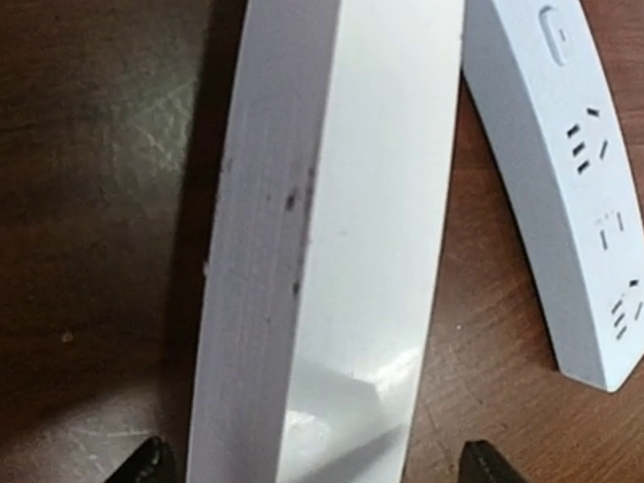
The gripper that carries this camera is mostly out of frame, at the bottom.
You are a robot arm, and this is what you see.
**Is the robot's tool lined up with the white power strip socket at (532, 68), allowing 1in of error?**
No.

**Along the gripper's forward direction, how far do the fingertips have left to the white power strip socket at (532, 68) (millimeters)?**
About 88mm.

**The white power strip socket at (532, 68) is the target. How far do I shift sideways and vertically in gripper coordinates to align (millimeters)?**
Right 63mm, then up 57mm.

